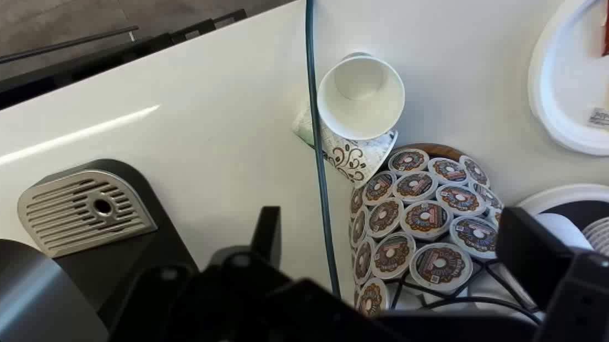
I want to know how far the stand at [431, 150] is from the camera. 20.3 inches
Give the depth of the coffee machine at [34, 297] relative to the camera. 14.5 inches
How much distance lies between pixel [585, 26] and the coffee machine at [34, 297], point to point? 25.2 inches
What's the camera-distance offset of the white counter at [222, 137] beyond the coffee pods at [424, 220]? 7.0 inches
